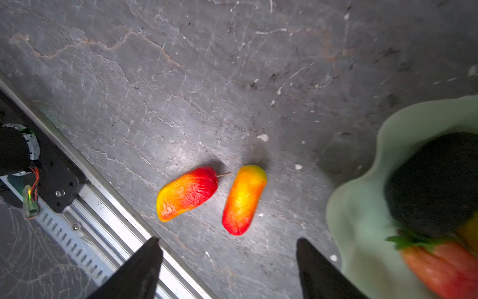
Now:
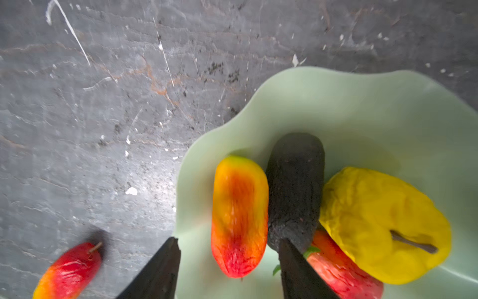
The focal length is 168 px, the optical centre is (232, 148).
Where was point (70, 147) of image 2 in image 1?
[222, 80]
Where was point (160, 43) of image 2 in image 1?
[347, 13]
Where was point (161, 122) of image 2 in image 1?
[317, 86]
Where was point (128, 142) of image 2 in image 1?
[278, 93]
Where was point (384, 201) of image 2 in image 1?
out of view
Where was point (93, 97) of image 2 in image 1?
[262, 42]
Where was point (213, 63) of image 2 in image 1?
[391, 48]
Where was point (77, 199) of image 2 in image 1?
[210, 128]
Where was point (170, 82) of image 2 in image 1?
[342, 52]
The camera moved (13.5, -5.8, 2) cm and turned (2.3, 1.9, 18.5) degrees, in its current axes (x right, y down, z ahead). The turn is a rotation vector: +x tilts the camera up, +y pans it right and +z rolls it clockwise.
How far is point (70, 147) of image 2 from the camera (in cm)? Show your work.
Match in image 1: (222, 80)
Lens distortion: small
Without the rotation = (222, 80) rotated by (-2.3, -1.9, -18.5) degrees = (197, 95)
Parallax in x = 197 - 70 = 127 px
Pixels from centre = 197 - 232 = -35 px
Depth = (focal length * move right - pixels from centre * move ahead) / parallax = (168 * 13.5 - (-35) * 2) / 127 = (2268 - (-70)) / 127 = 2338 / 127 = 18.4 cm
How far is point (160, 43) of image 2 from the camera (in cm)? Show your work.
Match in image 1: (347, 13)
Lens distortion: small, but non-square pixels can throw off triangulation
Depth ≈ 15.9 cm
